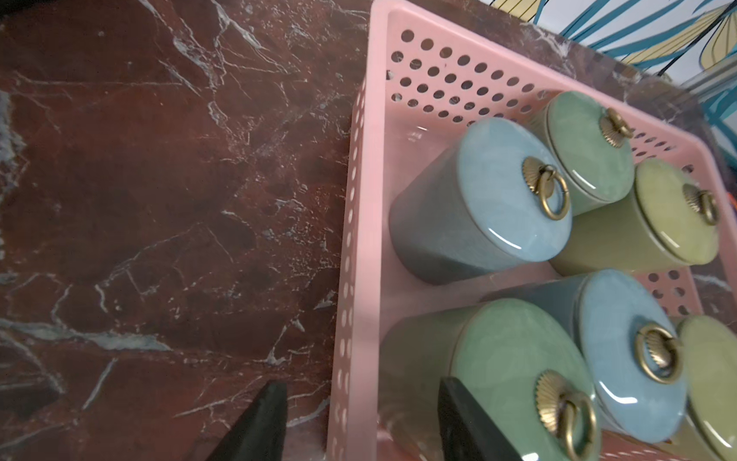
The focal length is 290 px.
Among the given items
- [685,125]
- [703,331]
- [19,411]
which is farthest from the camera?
[685,125]

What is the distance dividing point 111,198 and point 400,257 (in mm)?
179

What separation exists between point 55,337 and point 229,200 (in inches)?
4.04

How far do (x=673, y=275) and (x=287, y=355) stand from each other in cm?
34.4

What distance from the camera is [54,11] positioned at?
0.580ft

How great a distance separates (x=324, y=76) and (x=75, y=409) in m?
0.25

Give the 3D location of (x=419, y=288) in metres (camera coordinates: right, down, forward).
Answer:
(0.037, 0.039, 0.210)

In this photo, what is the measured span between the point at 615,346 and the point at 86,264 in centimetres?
27.1

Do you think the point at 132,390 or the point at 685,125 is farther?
the point at 685,125

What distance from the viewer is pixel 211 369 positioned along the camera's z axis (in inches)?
6.19

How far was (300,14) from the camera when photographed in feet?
0.83

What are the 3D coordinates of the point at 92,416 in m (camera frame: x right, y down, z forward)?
(-0.130, 0.082, 0.135)

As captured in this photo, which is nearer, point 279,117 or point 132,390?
point 132,390

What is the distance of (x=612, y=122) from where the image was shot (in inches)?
7.82

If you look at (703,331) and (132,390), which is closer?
(132,390)

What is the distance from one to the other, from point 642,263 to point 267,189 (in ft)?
0.86

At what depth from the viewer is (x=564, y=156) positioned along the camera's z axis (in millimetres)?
181

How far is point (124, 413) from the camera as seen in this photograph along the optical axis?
139mm

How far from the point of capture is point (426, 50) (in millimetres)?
198

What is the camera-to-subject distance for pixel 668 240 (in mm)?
195

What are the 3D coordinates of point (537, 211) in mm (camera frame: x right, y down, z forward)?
(85, -9, 148)

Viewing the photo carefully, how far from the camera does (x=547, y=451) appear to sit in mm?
110

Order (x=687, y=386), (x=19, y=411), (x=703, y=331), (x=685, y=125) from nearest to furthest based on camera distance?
(x=19, y=411) < (x=687, y=386) < (x=703, y=331) < (x=685, y=125)
